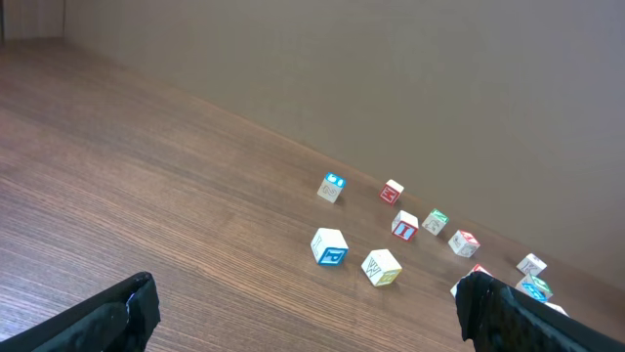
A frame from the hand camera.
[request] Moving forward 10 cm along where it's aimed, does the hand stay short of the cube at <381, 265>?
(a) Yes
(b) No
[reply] a
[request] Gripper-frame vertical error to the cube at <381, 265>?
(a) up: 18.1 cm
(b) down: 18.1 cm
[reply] b
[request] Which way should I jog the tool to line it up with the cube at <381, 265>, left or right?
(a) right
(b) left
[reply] a
